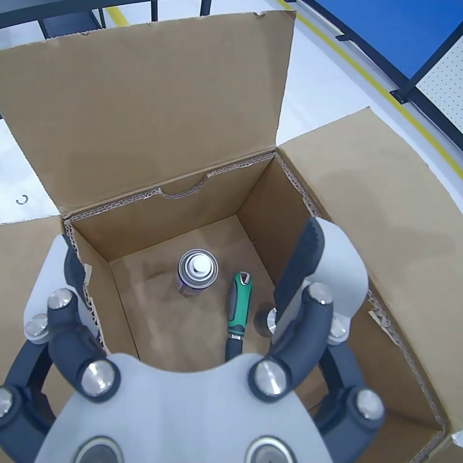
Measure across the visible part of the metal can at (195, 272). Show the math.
True span ≈ 4.2 cm
Edge pixels: (177, 272), (217, 272)
Span in pixels = 217 - 177 = 40 px
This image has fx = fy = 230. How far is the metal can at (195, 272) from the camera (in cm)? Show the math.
Distance from the camera = focal length * true span / span in pixels = 230 * 4.2 / 40 = 24.1 cm
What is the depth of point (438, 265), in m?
0.199
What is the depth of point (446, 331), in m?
0.182
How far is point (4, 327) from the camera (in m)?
0.150
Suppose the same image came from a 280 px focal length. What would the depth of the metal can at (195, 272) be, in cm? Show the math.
Distance from the camera = focal length * true span / span in pixels = 280 * 4.2 / 40 = 29.4 cm
